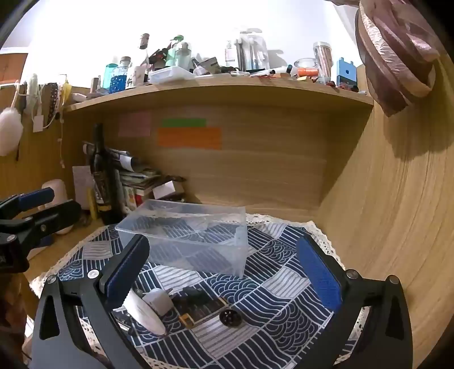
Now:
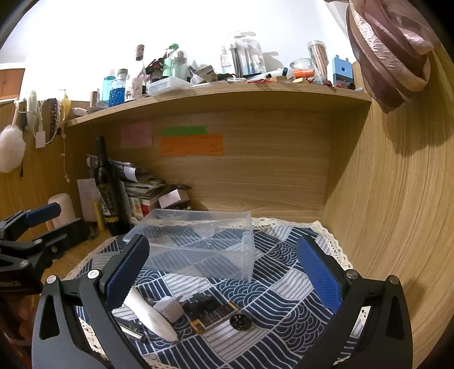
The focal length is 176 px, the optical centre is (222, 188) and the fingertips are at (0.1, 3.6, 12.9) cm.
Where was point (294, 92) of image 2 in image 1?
[296, 90]
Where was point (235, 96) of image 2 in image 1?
[238, 90]
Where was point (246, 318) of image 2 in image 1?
[237, 314]
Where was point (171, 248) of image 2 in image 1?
[164, 240]
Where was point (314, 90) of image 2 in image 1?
[317, 89]
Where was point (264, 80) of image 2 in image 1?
[268, 75]
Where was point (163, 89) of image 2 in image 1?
[165, 78]
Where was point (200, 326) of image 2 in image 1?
[189, 320]
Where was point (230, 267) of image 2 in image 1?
[222, 262]
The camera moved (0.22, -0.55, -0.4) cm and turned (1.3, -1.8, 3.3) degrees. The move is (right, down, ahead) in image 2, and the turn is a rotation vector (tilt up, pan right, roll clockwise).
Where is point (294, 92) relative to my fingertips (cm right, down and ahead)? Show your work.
Same point in image 1: (296, 90)
Lens distortion: too large to triangulate
Depth ≈ 23.8 cm
Right of the camera ≈ 11.6 cm
Down from the camera ≈ -15.5 cm
Offset = (right, down, depth) - fingertips = (11.6, -15.5, 23.8) - (0.1, 3.6, 12.9) = (11.5, -19.1, 10.9) cm
Is that point where the fingertips would close? no
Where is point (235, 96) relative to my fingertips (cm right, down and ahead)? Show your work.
Same point in image 1: (238, 90)
Lens distortion: too large to triangulate
Depth ≈ 28.6 cm
Right of the camera ≈ 2.4 cm
Down from the camera ≈ -16.5 cm
Offset = (right, down, depth) - fingertips = (2.4, -16.5, 28.6) - (0.1, 3.6, 12.9) = (2.3, -20.1, 15.7) cm
Is that point where the fingertips would close? no
